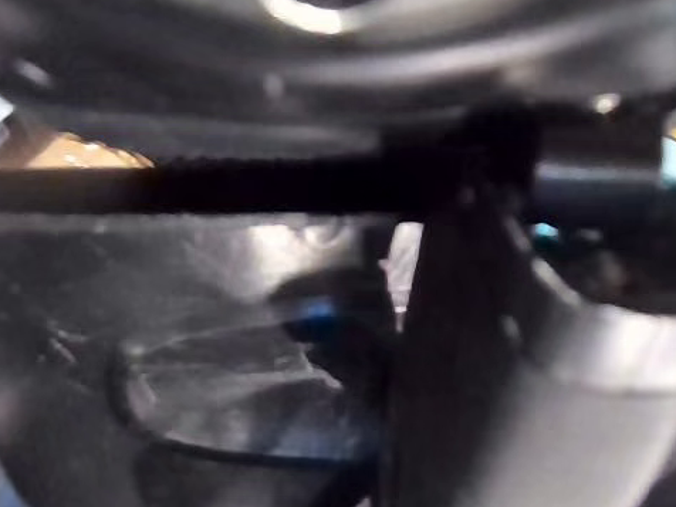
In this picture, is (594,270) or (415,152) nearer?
(594,270)

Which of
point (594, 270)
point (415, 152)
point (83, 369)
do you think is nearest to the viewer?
point (594, 270)

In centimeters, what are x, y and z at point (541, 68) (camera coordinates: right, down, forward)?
(2.3, -2.1, 4.9)

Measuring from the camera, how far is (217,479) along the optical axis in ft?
0.610

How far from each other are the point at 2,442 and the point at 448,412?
0.661 ft

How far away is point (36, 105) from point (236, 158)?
30 millimetres

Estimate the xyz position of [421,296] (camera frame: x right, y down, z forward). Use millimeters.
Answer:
(14, 7, 70)

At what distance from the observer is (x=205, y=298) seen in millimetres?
148

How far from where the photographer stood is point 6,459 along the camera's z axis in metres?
0.176

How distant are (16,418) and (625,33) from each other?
22.6 cm

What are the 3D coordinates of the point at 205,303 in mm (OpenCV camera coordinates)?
(-47, 18, 149)

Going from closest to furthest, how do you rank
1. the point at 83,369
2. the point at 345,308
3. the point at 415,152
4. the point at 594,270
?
the point at 594,270 < the point at 415,152 < the point at 345,308 < the point at 83,369

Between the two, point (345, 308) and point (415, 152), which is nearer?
point (415, 152)

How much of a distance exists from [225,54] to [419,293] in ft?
0.149

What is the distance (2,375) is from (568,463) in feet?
0.638

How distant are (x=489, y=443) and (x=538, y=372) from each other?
0.044 feet

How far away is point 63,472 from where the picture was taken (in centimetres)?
18.2

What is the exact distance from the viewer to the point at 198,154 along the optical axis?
0.223 feet

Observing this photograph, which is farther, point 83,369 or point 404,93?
point 83,369

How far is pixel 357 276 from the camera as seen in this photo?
0.129 m

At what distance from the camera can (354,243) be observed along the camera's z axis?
0.127m

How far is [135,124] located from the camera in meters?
0.059

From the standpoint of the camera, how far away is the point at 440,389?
62 mm
